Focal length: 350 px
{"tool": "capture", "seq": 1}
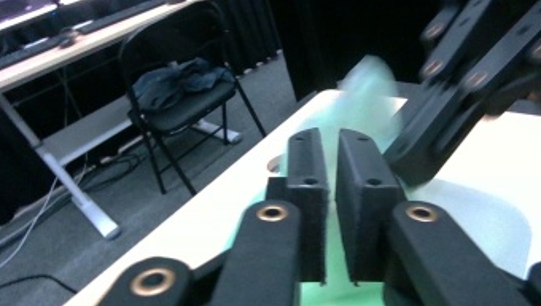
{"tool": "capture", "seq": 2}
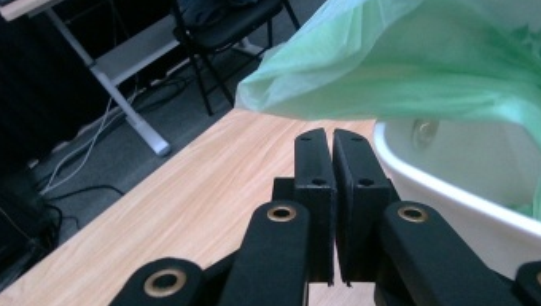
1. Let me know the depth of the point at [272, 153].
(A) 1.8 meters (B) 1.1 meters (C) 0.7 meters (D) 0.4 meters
D
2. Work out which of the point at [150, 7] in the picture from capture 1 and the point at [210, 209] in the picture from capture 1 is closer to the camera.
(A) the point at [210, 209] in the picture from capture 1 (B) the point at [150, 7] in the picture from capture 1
A
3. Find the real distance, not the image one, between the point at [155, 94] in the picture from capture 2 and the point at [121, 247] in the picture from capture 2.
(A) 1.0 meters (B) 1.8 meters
B
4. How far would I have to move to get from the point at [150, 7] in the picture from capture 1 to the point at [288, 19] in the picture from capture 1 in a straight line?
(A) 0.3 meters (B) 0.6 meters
B
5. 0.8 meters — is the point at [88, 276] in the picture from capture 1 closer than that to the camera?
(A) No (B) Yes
A
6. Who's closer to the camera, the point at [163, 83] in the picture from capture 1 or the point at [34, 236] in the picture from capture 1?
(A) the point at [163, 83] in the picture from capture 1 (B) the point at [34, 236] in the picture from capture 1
A
